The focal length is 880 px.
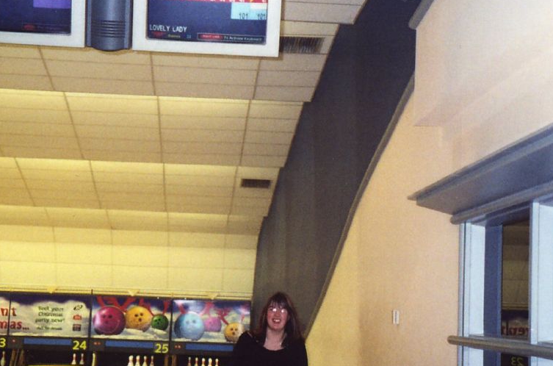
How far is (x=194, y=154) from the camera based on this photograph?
10.1m

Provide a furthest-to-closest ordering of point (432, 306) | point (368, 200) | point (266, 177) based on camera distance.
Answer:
point (266, 177) → point (368, 200) → point (432, 306)

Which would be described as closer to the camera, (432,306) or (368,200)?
(432,306)

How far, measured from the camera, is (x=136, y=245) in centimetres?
1414

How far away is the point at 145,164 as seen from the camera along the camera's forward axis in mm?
10938

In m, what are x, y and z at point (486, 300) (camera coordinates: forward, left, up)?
(3.58, -0.84, -0.47)

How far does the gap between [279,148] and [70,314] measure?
18.2 ft

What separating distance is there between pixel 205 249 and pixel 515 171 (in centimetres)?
1171

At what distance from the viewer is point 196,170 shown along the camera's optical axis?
1113 centimetres

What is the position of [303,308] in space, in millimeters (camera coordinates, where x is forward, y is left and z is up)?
(8017, -244, -1130)

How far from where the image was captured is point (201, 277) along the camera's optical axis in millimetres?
14457

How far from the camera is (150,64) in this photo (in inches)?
291

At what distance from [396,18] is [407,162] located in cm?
80

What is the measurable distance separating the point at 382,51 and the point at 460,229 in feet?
5.13

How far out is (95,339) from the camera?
13635 mm

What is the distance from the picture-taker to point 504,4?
273 cm

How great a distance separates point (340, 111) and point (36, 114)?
398cm

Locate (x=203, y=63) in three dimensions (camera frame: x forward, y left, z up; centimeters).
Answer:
(732, 61, 99)

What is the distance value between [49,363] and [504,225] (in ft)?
39.5

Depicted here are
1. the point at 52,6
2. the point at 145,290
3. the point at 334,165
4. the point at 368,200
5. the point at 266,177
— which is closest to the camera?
the point at 52,6

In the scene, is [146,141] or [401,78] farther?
[146,141]

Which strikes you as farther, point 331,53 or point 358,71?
point 331,53

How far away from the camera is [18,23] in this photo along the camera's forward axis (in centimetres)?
311
